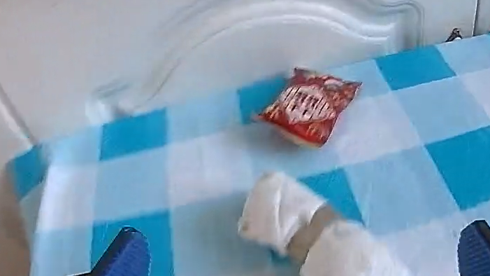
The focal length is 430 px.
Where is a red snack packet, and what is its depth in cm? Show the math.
Pixel: (307, 109)
Endpoints: (285, 86), (338, 119)
Size in the image = √((338 - 285)² + (119 - 86)²) = 62 px
True size ≈ 4.4 cm
Distance from the camera = focal length × true size / size in the image = 430 × 4.4 / 62 = 30.5 cm
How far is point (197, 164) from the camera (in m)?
0.282
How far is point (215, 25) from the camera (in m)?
0.293
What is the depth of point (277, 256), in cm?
22.9
